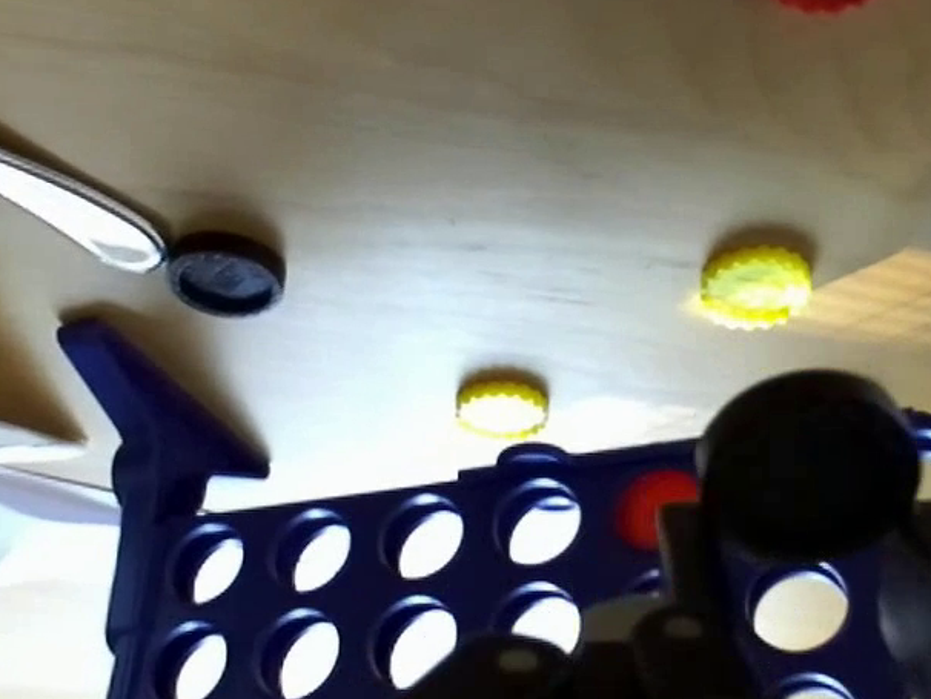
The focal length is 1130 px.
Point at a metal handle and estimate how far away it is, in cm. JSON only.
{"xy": [22, 188], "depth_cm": 28.2}
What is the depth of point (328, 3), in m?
0.239
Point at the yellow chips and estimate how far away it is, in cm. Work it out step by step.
Pixel: (756, 286)
Edges: (698, 287), (811, 287)
Span in the image = 811 - 698 = 113 px
Physical span ~ 3.2 cm
Depth = focal length * physical span / span in the image = 1130 * 3.2 / 113 = 32.0 cm
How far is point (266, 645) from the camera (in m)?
0.321
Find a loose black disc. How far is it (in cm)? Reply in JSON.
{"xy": [228, 274], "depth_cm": 31.1}
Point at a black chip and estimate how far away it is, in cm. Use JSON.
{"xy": [807, 466], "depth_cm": 17.0}
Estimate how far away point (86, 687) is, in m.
0.671
